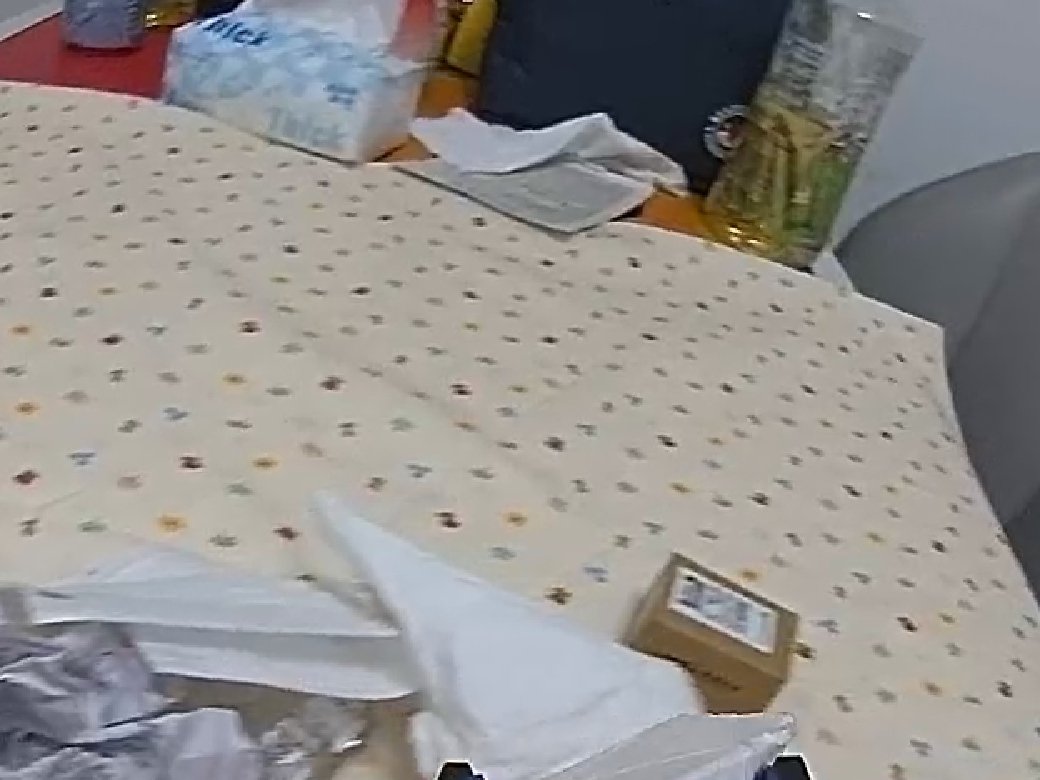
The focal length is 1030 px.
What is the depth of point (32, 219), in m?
0.398
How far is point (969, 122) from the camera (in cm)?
102.2
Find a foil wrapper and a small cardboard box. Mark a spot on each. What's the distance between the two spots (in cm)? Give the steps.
Foil wrapper: pixel (302, 750), depth ≈ 21.8 cm
Small cardboard box: pixel (719, 617), depth ≈ 30.0 cm
Gap in the image plane ≈ 10.3 cm
Depth gap = 30.0 - 21.8 = 8.2 cm
Straight-line distance = sqrt(gap in the image plane^2 + depth gap^2) = sqrt(10.3^2 + 8.2^2) = 13.2 cm
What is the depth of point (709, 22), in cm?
63.3
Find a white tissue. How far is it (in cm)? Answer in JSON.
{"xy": [519, 659], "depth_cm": 20.4}
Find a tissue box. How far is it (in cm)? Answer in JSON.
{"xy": [302, 75], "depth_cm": 51.2}
